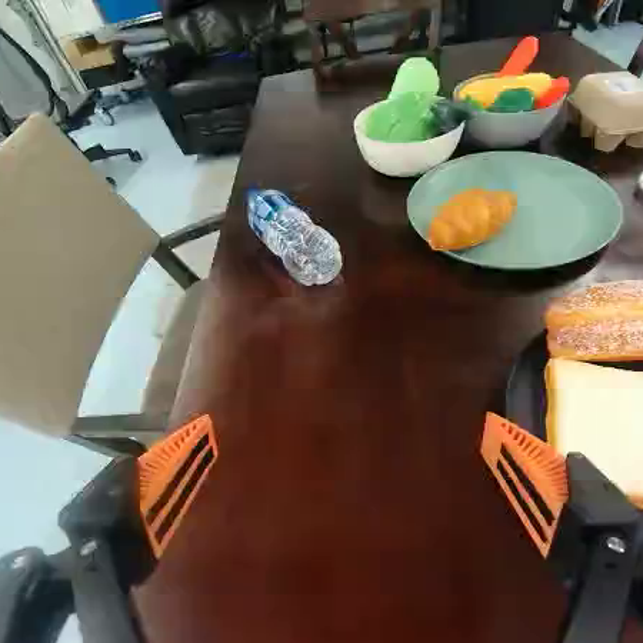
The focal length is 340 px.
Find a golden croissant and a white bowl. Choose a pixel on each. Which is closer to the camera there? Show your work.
Golden croissant: at (472, 215), depth ≈ 37.9 cm
White bowl: at (415, 157), depth ≈ 48.4 cm
Compare the depths: 37.9 < 48.4
Closer to the camera: golden croissant
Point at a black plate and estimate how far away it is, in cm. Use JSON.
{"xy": [526, 396], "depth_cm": 29.1}
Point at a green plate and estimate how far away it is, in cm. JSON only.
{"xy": [567, 215], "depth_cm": 42.5}
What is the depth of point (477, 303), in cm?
36.4
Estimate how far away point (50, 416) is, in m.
0.484
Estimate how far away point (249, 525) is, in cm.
25.8
